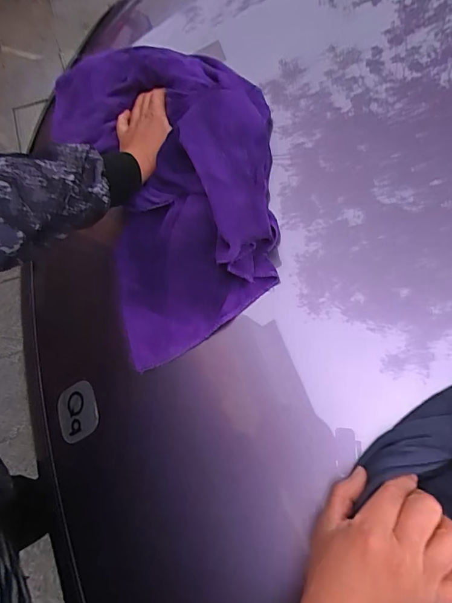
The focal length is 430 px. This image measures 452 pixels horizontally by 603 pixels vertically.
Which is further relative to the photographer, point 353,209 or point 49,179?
point 353,209

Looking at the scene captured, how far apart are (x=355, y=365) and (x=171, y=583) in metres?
1.630

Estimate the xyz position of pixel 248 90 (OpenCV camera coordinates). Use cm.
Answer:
(3.3, -30.4, 62.2)

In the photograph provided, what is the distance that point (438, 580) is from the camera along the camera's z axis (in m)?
0.345

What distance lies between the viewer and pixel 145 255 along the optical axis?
1.930 ft

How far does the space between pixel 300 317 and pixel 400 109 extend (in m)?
1.174

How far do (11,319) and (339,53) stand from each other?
1.892 metres

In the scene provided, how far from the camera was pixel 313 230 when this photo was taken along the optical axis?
2.330 m

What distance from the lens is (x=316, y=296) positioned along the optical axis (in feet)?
7.370

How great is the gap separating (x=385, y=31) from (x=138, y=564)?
8.454 ft

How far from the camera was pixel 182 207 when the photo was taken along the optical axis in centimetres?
57.0

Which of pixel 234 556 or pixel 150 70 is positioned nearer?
pixel 150 70

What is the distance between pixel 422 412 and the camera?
425 mm

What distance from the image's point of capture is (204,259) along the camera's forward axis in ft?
1.811

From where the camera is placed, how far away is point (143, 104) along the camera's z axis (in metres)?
0.655

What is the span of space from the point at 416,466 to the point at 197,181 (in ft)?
1.311

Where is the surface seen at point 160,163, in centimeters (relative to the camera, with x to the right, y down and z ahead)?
(-8.6, -18.1, 56.5)

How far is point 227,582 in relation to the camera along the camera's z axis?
0.704 metres

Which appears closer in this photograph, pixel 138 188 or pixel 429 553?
pixel 429 553

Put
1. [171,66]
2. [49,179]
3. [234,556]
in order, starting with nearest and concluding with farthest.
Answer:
[49,179]
[171,66]
[234,556]

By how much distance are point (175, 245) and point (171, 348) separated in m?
0.138

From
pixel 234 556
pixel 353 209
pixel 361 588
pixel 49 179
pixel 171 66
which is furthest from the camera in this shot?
pixel 353 209

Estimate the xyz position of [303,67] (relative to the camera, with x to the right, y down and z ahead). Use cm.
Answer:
(40.2, -121.0, 223.6)
